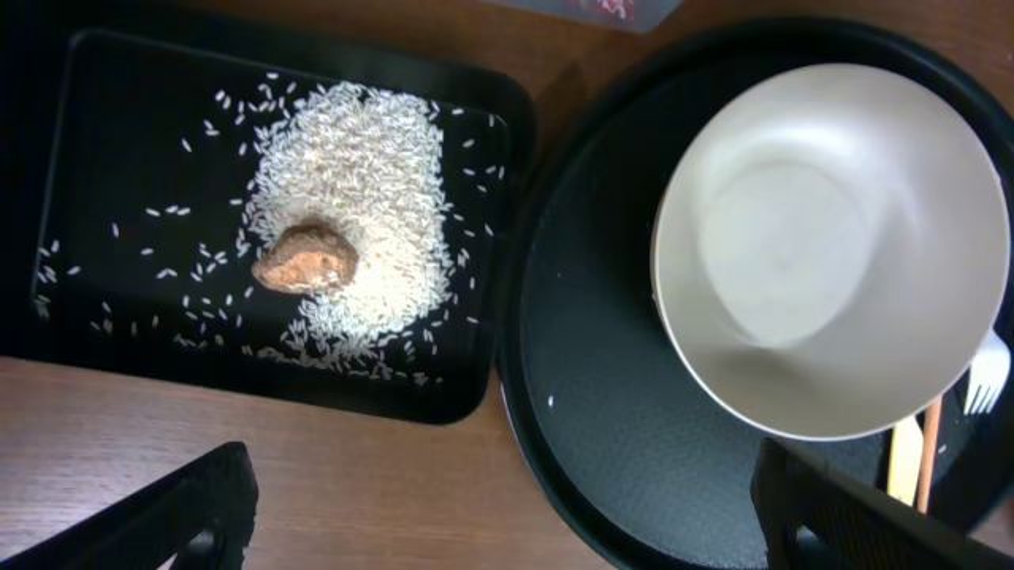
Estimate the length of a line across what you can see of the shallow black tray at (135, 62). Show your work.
True size ≈ 19.6 cm
Edge pixels: (218, 387), (276, 30)
Size in pixels = sqrt((276 - 218)^2 + (387 - 30)^2) = 362 px
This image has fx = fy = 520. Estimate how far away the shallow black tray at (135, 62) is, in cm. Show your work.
Depth = focal length * true size / size in pixels = 520 * 19.6 / 362 = 28.2 cm
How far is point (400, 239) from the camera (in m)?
0.302
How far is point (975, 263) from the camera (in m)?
0.290
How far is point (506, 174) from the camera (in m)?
0.305
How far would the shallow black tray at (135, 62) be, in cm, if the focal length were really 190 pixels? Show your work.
Depth = focal length * true size / size in pixels = 190 * 19.6 / 362 = 10.3 cm
